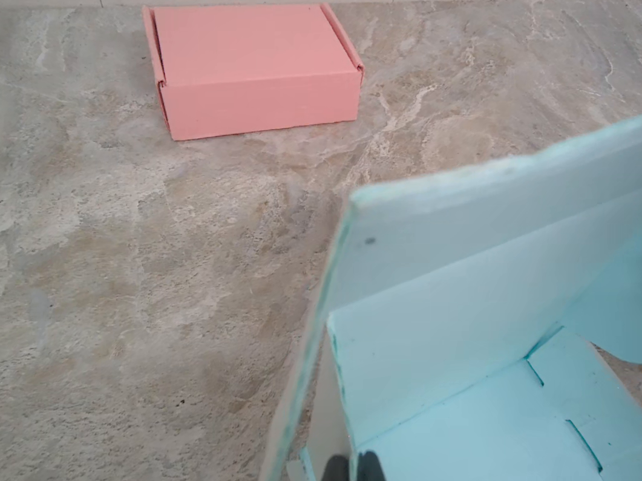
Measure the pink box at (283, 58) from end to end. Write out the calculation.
Real size ≈ 15.4 cm
Edges: (154, 74), (355, 50)
Size in the image = sqrt((355 - 154)^2 + (74 - 50)^2) = 202 px
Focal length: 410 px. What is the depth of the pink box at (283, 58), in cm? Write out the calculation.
Depth = focal length * real size / size in the image = 410 * 15.4 / 202 = 31.3 cm
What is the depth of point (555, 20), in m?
0.53
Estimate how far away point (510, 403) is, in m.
0.22
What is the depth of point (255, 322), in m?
0.23
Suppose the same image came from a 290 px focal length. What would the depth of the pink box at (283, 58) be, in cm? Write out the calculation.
Depth = focal length * real size / size in the image = 290 * 15.4 / 202 = 22.1 cm
